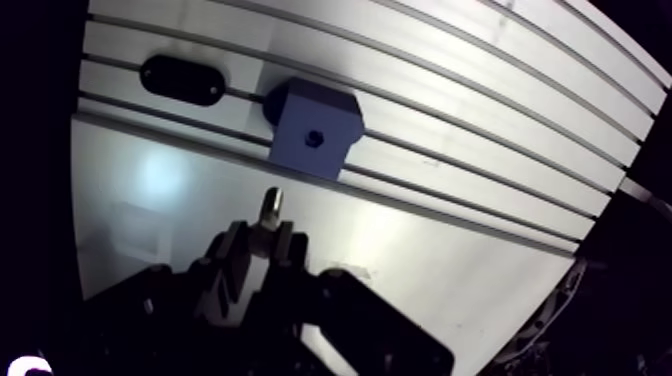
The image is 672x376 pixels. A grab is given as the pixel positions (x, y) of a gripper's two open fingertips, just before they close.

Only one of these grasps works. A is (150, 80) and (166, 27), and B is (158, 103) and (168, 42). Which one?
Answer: B

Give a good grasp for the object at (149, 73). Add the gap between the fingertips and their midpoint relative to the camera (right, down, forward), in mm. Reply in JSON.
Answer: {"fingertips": [[168, 102], [188, 49]], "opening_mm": 68, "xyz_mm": [-174, -137, 393]}

